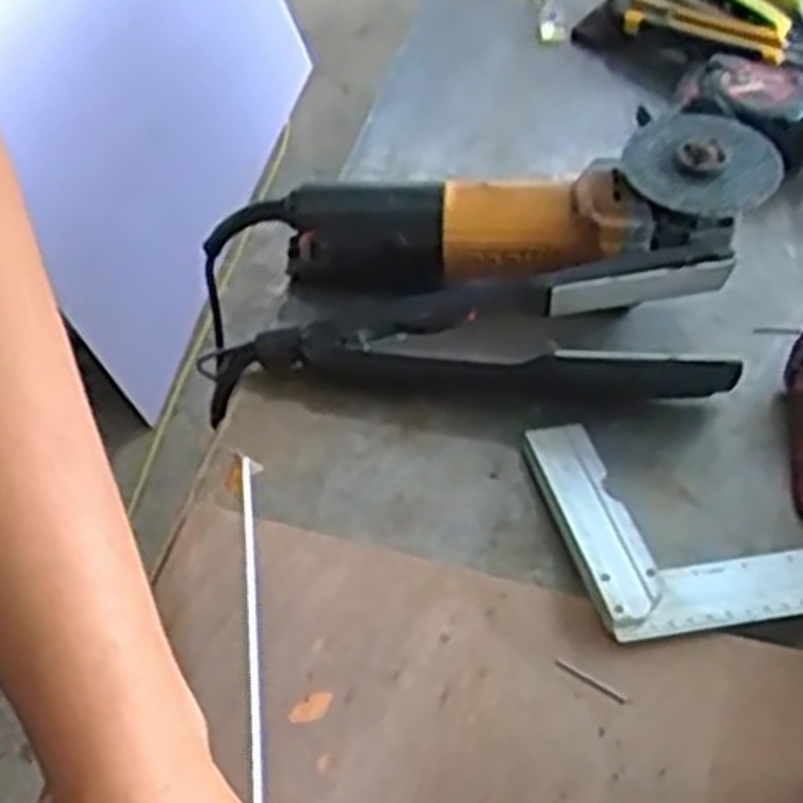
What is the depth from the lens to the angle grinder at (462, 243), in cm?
69.2
